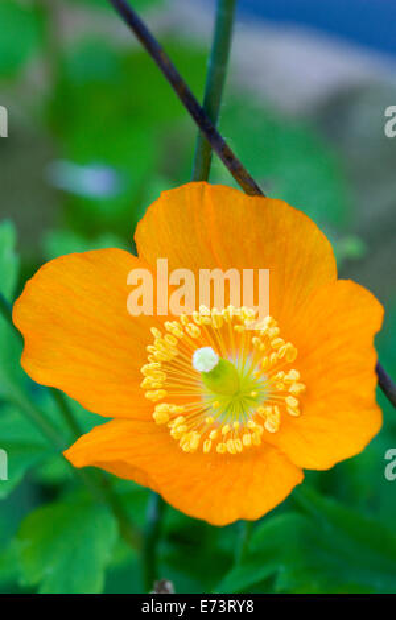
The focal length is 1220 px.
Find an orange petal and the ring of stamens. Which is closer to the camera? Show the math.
Orange petal: pixel (189, 471), depth: about 17.5 cm
Ring of stamens: pixel (203, 399), depth: about 19.5 cm
Comparison: 17.5 < 19.5
Answer: orange petal
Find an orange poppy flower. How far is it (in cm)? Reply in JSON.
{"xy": [211, 360], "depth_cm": 18.5}
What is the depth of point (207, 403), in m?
0.193
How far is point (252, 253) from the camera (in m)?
0.181
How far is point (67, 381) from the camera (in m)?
0.180
